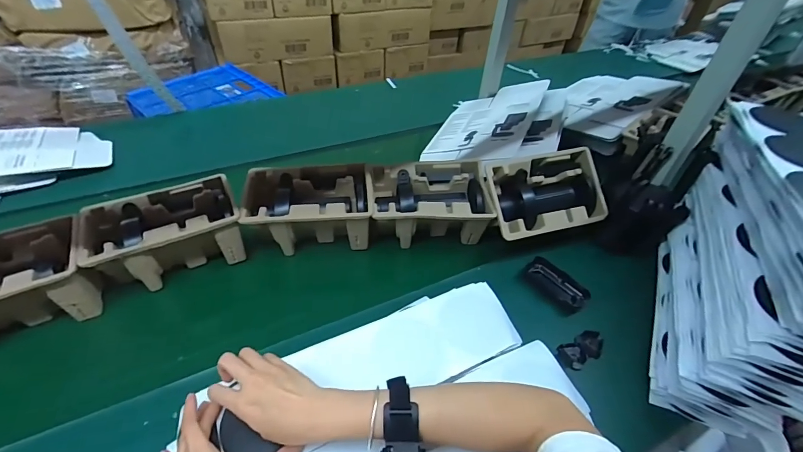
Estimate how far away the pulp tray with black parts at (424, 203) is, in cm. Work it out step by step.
Edges: (371, 215), (496, 215)
Actual span ≈ 23.9 cm
Span in pixels = 496 − 371 = 125 px
Focal length ≈ 380 px
Depth = focal length × actual span / span in pixels = 380 × 23.9 / 125 = 72.7 cm
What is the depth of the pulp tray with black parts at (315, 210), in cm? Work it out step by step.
Edges: (240, 215), (371, 209)
Actual span ≈ 24.3 cm
Span in pixels = √((371 − 240)² + (215 − 209)²) = 131 px
Depth = focal length × actual span / span in pixels = 380 × 24.3 / 131 = 70.5 cm
